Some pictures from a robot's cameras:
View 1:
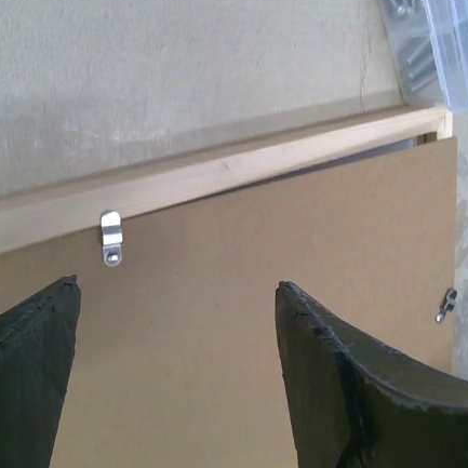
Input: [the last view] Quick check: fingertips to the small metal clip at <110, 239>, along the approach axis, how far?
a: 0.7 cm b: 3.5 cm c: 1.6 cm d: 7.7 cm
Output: b
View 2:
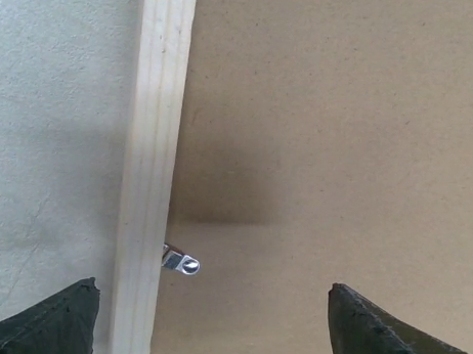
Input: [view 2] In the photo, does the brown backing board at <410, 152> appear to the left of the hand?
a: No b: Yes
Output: a
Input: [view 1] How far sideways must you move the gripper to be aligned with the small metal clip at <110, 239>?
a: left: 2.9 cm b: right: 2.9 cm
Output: a
